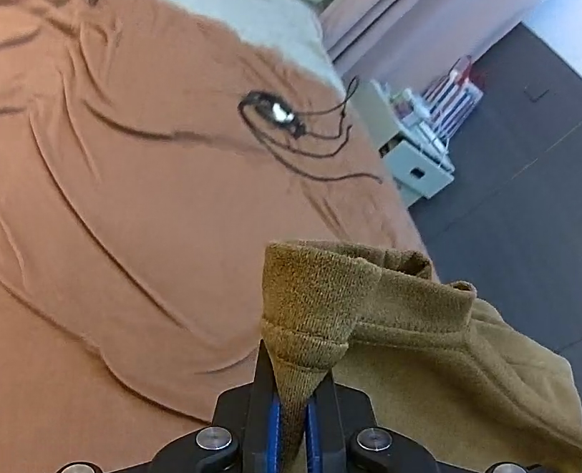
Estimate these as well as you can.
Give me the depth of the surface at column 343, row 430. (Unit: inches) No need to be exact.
3
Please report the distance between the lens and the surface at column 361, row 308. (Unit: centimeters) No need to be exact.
11
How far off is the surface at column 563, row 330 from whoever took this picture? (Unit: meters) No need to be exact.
1.31
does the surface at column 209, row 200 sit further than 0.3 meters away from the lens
yes
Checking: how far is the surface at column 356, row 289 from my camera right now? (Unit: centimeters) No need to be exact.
11
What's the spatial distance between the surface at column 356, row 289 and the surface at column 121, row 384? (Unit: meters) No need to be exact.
0.30
